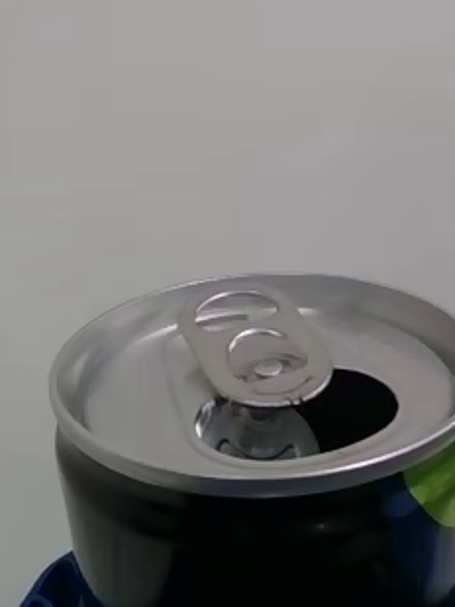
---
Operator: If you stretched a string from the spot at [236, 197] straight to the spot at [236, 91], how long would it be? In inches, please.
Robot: ~1.7 inches.
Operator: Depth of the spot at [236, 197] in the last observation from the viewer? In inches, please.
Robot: ~12.9 inches.
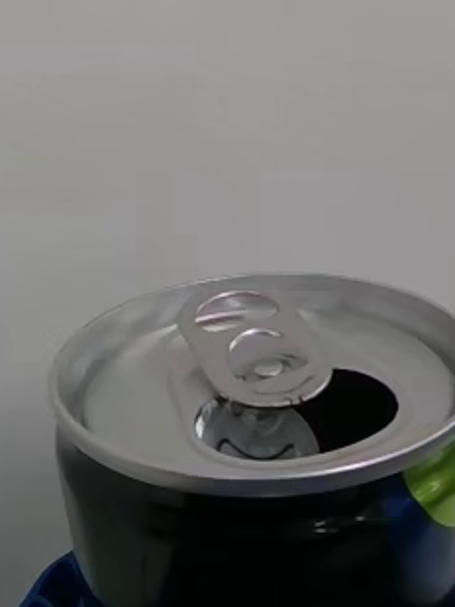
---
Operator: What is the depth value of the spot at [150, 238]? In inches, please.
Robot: ~6.5 inches.
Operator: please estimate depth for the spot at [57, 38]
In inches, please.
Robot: ~5.4 inches.
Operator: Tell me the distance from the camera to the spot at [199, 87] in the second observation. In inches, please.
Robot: ~6.2 inches.
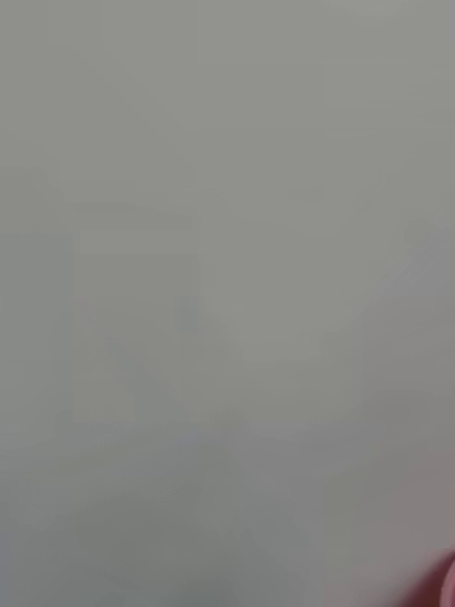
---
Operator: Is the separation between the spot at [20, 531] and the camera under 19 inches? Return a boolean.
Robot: True
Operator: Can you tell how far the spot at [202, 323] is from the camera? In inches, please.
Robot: ~8.3 inches.
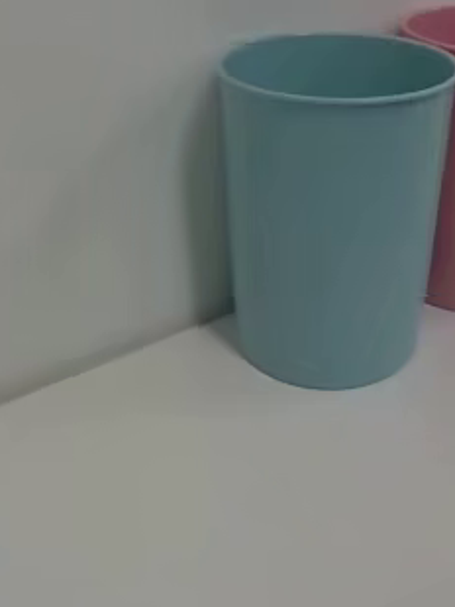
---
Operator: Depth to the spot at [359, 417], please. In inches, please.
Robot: ~21.4 inches.
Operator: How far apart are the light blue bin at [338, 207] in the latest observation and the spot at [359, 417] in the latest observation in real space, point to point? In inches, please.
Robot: ~6.0 inches.
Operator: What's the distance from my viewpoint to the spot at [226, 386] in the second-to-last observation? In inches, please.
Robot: ~8.9 inches.
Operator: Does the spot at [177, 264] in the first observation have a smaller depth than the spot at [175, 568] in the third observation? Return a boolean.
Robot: False
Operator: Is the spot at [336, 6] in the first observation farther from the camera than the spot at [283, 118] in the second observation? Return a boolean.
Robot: True
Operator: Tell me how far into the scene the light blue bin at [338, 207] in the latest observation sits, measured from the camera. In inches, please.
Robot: ~19.3 inches.
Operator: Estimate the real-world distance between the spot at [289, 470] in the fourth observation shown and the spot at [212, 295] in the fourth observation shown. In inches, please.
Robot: ~7.6 inches.
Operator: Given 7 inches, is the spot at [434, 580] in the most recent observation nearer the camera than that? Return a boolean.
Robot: False
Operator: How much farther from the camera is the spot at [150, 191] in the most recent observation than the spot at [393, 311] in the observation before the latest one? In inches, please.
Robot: 12.5 inches.
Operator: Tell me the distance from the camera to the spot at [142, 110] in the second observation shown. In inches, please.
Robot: ~6.0 inches.
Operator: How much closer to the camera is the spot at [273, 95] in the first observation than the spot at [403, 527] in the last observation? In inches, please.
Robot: 5.2 inches.
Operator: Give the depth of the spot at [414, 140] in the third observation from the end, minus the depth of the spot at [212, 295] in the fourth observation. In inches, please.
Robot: -17.7 inches.
